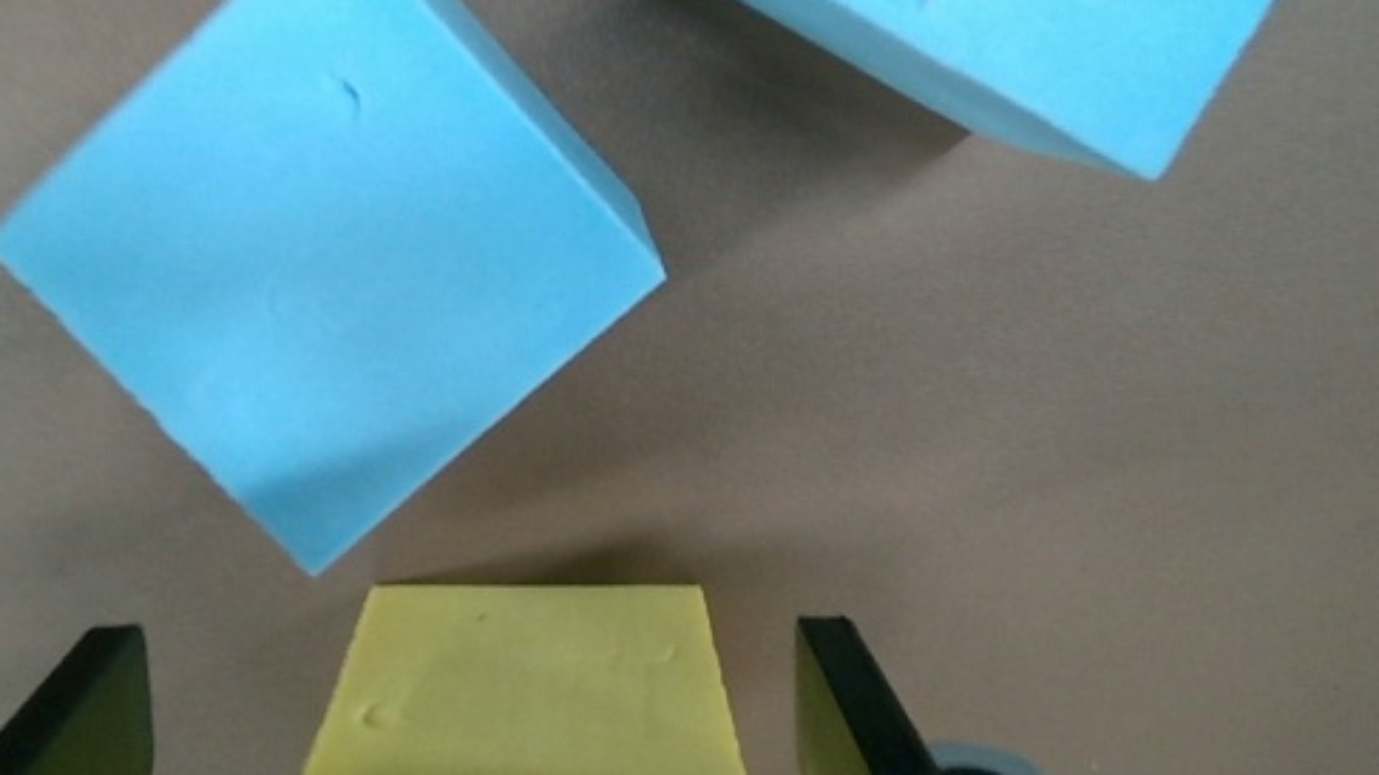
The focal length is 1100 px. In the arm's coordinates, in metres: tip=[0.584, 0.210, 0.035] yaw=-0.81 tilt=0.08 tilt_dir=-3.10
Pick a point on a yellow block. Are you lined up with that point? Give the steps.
Yellow block: at (523, 753)
Spot straight below the gripper: (497, 526)
Offset right in the image: about 0.007 m
Offset up in the image: about -0.016 m
Image right, in the arm's axes = (cos(yaw), sin(yaw)) = (cos(-0.81), sin(-0.81)) = (0.689, -0.724)
Image up, in the arm's axes = (-sin(yaw), cos(yaw)) = (0.724, 0.689)
Move = offset right * image right + offset up * image up = 0.007 * (0.689, -0.724) + (-0.016) * (0.724, 0.689) = (-0.007, -0.016) m
Goal = tip + move = (0.584, 0.210) + (-0.007, -0.016) = (0.577, 0.194) m
Length of the move = sqrt((-0.007)^2 + (-0.016)^2) = 0.017 m
Lined up (within 0.02 m)? 0.017 < 0.02, so yes
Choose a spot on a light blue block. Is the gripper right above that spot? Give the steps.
Light blue block: at (333, 237)
Spot straight below the gripper: (497, 526)
Offset right in the image: about -0.014 m
Offset up in the image: about 0.064 m
Image right, in the arm's axes = (cos(yaw), sin(yaw)) = (cos(-0.81), sin(-0.81)) = (0.689, -0.724)
Image up, in the arm's axes = (-sin(yaw), cos(yaw)) = (0.724, 0.689)
Move = offset right * image right + offset up * image up = -0.014 * (0.689, -0.724) + 0.064 * (0.724, 0.689) = (0.037, 0.054) m
Goal = tip + move = (0.584, 0.210) + (0.037, 0.054) = (0.621, 0.264) m
Length of the move = sqrt(0.037^2 + 0.054^2) = 0.065 m
Lined up (within 0.02 m)? 0.065 >= 0.02, so no
